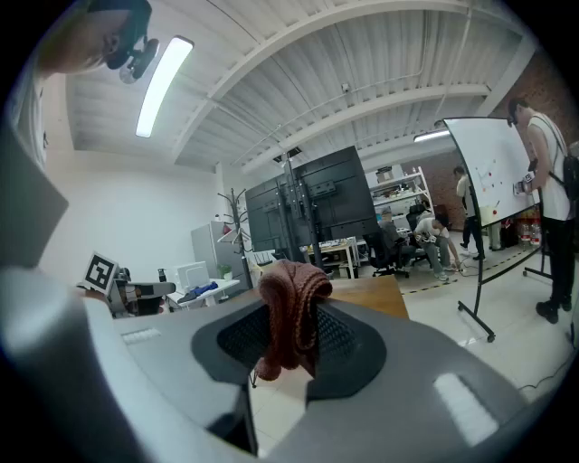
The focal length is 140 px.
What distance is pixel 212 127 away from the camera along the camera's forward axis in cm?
157.5

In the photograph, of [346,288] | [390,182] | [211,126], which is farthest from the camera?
[390,182]

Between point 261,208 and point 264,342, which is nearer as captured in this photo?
point 264,342

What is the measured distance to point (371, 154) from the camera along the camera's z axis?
263.6 centimetres

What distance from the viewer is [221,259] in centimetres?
170.9

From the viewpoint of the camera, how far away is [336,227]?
37.55 inches

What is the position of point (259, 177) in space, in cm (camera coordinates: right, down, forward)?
(-84.1, -135.3, 339.1)

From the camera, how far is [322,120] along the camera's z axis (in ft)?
5.950

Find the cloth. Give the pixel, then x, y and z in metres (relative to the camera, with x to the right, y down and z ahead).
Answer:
(292, 311), at (0.001, 0.059, 0.089)

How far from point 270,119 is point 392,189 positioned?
2820 millimetres

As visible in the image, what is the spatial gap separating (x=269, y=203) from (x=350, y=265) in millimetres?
1775

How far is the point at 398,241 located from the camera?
1735 millimetres

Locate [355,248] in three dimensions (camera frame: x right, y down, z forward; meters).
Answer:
(1.413, 0.414, 2.805)

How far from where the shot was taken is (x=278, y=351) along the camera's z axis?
8.2 cm

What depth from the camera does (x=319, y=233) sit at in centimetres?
103.4

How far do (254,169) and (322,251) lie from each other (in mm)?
2237

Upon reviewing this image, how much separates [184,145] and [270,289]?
256.8 cm

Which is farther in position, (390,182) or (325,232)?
(390,182)
